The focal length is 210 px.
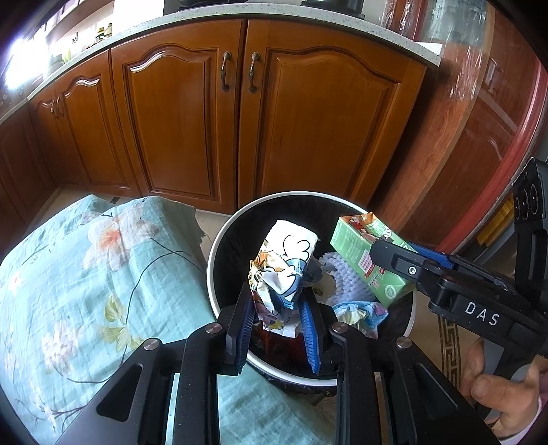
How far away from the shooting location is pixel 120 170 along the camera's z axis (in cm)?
66.0

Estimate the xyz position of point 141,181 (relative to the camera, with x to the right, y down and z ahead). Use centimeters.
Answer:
(-50.6, -16.7, 68.9)

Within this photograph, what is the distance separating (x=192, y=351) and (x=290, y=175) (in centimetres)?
55.1

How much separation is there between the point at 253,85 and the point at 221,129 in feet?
0.479

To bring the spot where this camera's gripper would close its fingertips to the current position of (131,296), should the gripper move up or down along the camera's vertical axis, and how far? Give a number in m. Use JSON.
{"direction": "down", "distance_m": 0.034}

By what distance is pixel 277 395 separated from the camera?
141mm

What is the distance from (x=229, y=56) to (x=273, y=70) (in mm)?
105

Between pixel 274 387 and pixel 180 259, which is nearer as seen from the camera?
pixel 274 387

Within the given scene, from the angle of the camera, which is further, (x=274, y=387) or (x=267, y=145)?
(x=267, y=145)

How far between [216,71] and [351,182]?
450 mm

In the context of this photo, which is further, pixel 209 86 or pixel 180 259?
pixel 209 86

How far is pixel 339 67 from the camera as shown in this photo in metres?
0.342

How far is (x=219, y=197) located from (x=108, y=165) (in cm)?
51.5

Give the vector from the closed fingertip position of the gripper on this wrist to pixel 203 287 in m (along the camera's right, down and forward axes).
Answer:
(-0.075, 0.029, 0.080)

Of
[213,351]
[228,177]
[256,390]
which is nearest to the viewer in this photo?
[213,351]

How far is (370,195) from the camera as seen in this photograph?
0.569 m

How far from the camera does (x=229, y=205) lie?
703 mm

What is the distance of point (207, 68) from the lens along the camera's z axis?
37.8 cm

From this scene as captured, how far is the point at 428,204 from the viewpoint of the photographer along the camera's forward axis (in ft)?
1.600

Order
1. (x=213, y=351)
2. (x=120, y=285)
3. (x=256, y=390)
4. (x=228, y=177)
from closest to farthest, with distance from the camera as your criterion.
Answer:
(x=213, y=351) → (x=256, y=390) → (x=120, y=285) → (x=228, y=177)

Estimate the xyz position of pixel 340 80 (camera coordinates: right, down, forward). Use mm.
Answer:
(135, -305, 364)

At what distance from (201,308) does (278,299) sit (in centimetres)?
11.9

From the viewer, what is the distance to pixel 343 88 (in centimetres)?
37.5

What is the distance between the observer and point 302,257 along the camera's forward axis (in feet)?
0.341

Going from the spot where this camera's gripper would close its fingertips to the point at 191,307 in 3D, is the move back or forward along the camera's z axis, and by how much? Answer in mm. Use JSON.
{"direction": "forward", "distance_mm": 52}

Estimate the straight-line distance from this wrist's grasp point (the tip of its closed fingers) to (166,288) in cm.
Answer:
12.7

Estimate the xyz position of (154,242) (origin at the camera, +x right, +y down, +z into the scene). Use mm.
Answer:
(-143, 19, 225)
